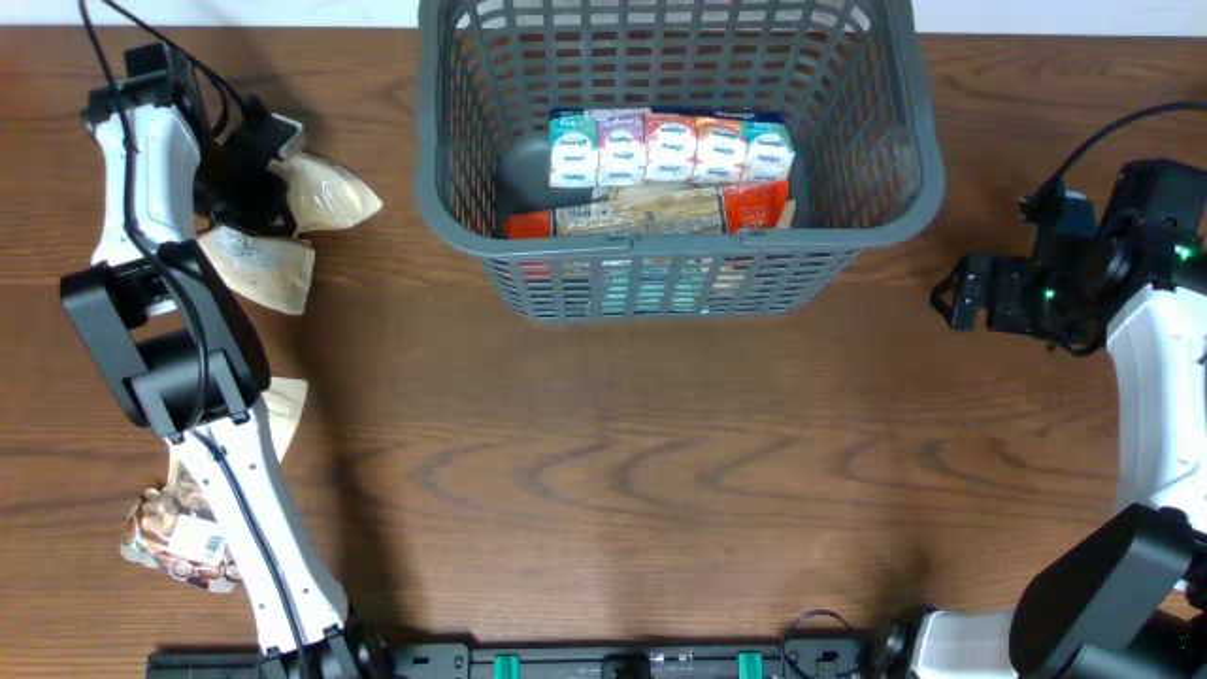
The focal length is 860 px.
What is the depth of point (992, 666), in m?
0.562
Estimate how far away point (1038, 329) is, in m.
0.729
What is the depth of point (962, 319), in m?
0.754
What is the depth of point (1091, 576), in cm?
44.4
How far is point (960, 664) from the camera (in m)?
0.614
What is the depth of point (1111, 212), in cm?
64.9
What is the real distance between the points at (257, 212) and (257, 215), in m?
0.004
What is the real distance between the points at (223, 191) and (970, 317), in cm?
70.8
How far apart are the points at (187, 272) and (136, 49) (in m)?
0.337
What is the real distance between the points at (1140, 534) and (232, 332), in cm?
56.4
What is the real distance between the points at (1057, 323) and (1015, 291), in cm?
4.9
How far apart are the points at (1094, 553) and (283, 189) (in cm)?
77.7
